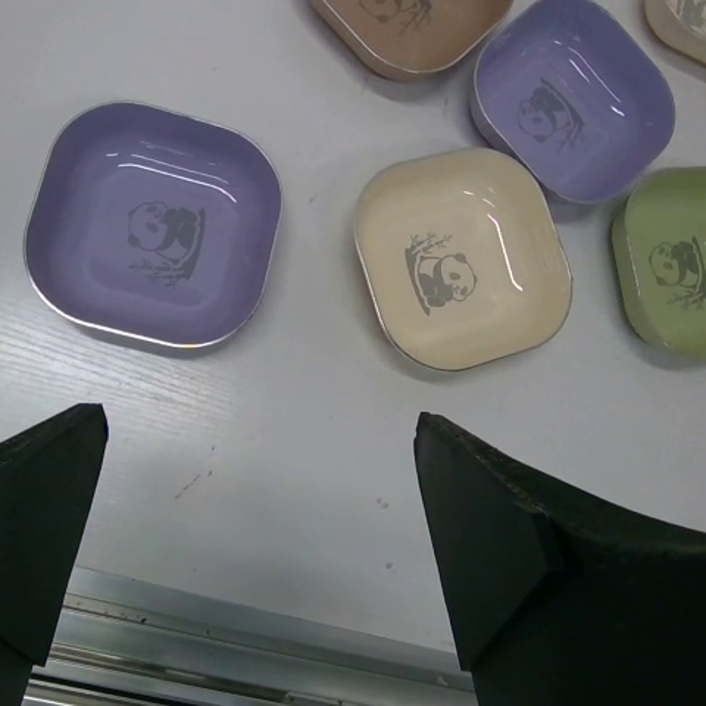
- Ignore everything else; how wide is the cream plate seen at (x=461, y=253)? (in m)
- Probably around 0.135 m.
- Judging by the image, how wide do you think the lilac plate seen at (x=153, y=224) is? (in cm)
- Looks like 14.4 cm.
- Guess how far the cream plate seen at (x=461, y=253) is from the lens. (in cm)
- 41.3 cm from the camera.
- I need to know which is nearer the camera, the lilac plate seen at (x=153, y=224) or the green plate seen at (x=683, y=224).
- That's the lilac plate.
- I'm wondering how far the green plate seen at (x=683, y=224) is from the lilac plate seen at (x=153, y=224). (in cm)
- I'd say 40.9 cm.
